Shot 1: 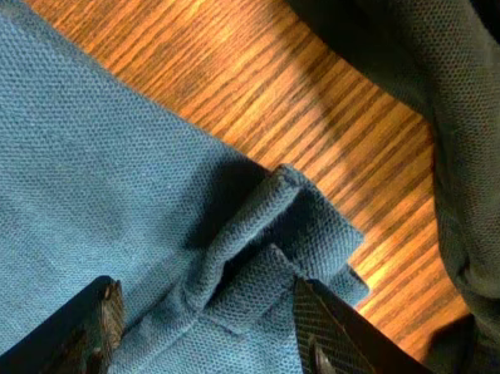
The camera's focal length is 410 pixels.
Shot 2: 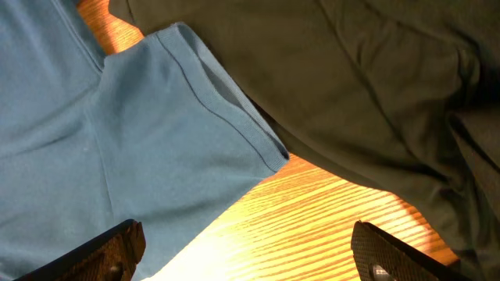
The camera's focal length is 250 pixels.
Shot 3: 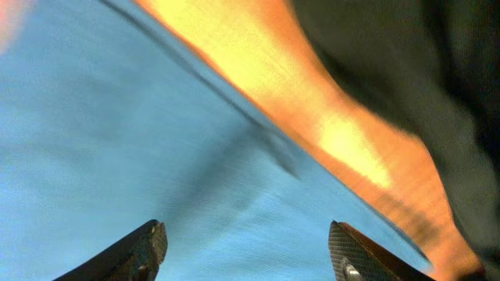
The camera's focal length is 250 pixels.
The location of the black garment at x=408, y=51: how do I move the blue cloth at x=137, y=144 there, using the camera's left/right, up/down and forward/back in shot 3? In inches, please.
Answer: right: 6.9 / up: 2.1 / back: 2.1
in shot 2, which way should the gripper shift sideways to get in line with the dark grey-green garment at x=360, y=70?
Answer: right
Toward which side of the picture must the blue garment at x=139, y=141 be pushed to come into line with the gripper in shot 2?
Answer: right
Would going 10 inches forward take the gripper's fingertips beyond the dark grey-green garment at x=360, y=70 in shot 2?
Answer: yes
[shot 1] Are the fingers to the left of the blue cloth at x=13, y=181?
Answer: no
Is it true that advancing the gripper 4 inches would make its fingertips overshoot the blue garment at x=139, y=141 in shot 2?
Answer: no
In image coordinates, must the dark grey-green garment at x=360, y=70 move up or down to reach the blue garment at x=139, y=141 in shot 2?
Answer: down
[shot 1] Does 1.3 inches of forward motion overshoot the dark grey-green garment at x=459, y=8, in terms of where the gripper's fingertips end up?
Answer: yes
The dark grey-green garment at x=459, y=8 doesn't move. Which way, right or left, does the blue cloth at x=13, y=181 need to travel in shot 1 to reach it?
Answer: right
